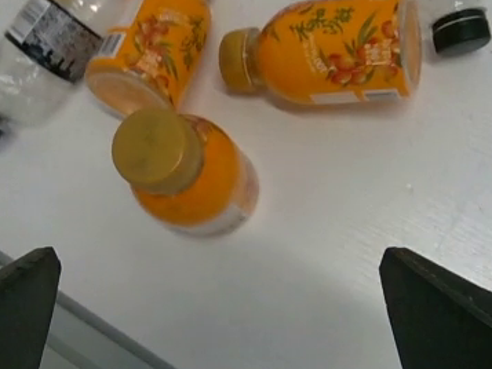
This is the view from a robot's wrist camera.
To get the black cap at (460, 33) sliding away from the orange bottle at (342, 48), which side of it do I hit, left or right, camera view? left
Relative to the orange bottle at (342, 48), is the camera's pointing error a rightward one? no
